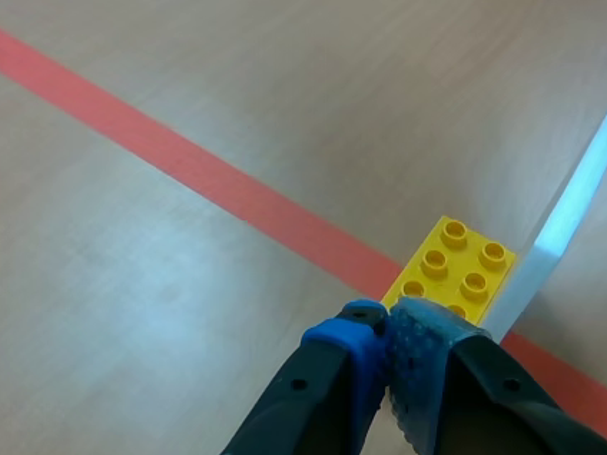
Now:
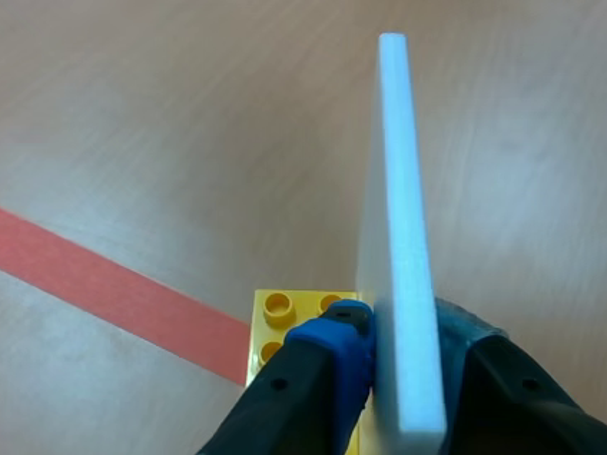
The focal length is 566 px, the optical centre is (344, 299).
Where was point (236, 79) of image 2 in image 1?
[378, 53]
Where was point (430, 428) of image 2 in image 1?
moved
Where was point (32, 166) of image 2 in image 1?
[210, 107]
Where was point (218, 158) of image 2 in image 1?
[359, 116]
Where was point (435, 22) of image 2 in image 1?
[557, 19]
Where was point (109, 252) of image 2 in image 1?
[268, 181]
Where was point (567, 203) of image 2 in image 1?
out of view
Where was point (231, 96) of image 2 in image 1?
[372, 67]
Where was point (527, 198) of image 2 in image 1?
out of view
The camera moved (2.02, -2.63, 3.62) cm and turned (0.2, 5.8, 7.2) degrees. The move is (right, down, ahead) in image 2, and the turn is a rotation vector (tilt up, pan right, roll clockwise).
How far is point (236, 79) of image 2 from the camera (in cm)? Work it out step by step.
In image 1: (378, 53)
Lens distortion: small
Corrected for the turn = (378, 53) rotated by (-0.2, -5.8, -7.2) degrees = (290, 56)
Parallax in x = 290 - 236 = 54 px
Pixels from centre = 290 - 344 = -54 px
Depth = (focal length * move right - pixels from centre * move ahead) / parallax = (566 * 2.02 - (-54) * 3.62) / 54 = (1143.32 - (-195.48)) / 54 = 1338.8 / 54 = 24.8 cm
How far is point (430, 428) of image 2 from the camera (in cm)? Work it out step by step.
In image 1: it moved, so can't triangulate
Estimated depth ~ 7.9 cm
